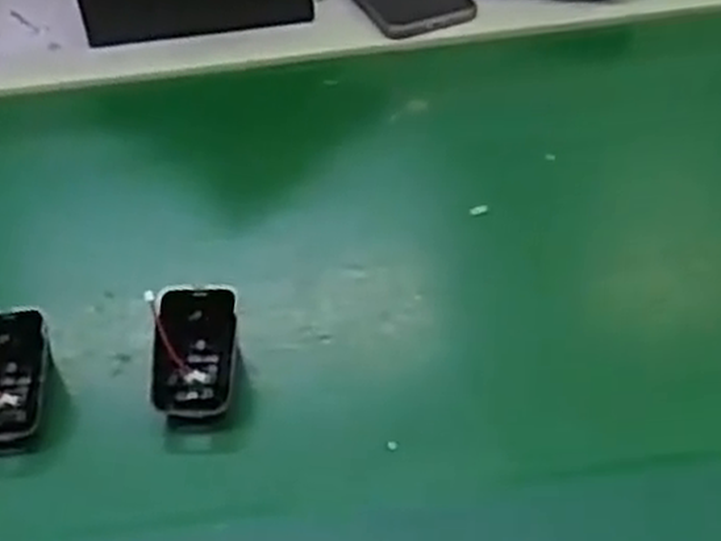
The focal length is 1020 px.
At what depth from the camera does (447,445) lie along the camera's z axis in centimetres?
51.0

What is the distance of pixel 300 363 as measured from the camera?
1.815 ft

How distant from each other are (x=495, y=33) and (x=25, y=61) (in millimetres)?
367

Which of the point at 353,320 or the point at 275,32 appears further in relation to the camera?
the point at 275,32

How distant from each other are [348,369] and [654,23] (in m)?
0.441

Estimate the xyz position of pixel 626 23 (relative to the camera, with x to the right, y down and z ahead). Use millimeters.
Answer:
(210, -195, 816)

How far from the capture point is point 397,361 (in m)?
0.548

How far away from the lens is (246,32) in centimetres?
80.4

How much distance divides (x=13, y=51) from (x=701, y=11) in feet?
1.784

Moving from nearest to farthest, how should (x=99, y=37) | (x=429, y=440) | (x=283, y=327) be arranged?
1. (x=429, y=440)
2. (x=283, y=327)
3. (x=99, y=37)

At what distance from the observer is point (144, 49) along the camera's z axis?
0.789 meters

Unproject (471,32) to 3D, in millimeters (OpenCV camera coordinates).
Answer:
(85, -183, 791)

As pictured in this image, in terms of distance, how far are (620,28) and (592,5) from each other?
0.029 metres

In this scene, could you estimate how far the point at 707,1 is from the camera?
0.814 meters

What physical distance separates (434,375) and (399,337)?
0.124 feet

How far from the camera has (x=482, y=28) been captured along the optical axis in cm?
79.6

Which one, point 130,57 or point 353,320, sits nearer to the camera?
point 353,320

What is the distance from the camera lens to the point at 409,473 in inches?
19.77

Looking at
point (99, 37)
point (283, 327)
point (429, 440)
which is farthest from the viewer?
point (99, 37)

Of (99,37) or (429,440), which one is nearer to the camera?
(429,440)

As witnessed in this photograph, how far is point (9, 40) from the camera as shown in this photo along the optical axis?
2.682ft

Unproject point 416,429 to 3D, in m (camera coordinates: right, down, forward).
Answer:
(0.028, 0.080, 0.516)

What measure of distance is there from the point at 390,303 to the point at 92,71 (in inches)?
12.90
